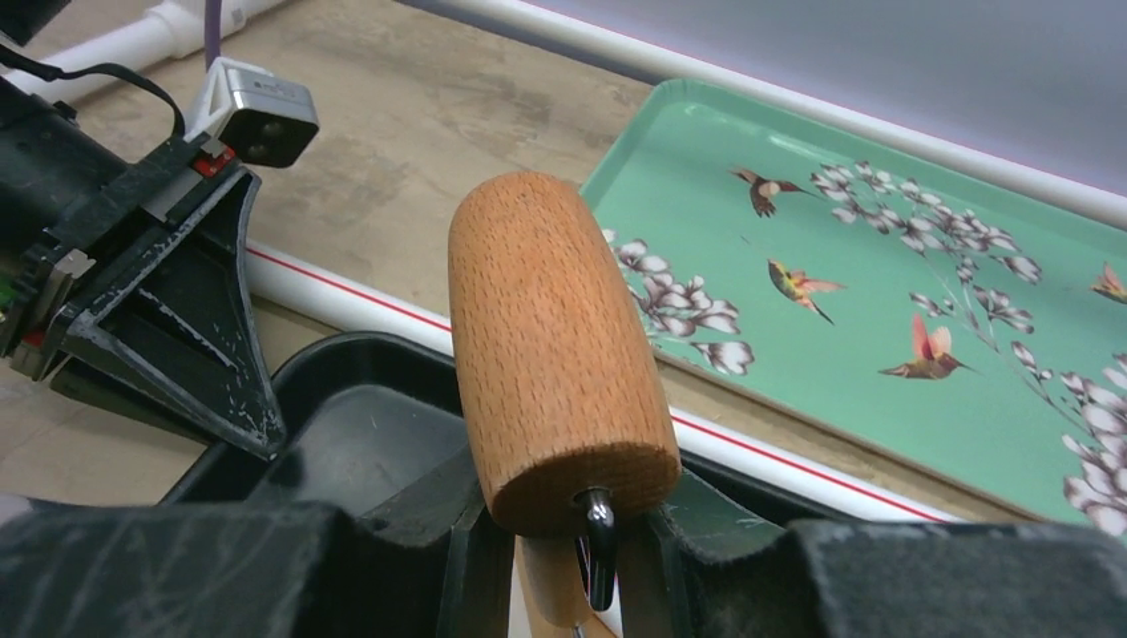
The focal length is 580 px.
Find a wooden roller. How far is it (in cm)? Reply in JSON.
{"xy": [565, 406], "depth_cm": 7.6}
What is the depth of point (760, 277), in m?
0.37
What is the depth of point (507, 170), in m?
0.41
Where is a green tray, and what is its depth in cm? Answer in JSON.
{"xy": [996, 408], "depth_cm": 32.9}
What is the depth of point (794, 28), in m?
0.48
